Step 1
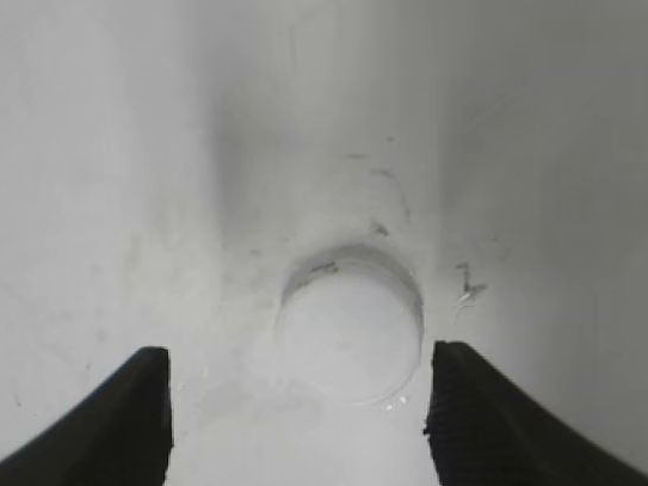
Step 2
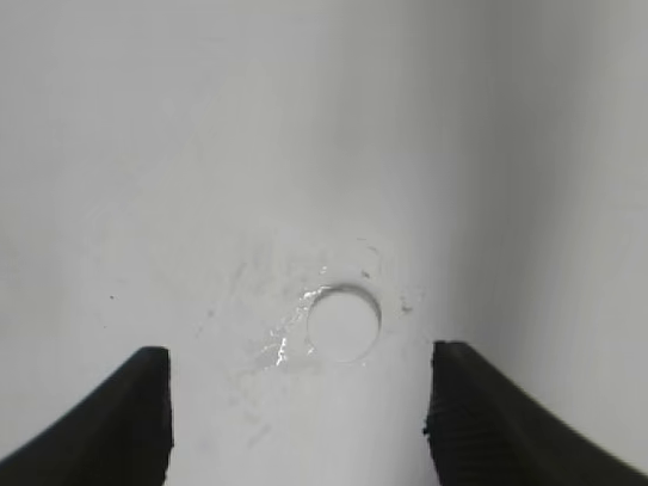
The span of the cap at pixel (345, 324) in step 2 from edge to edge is 1.6in.
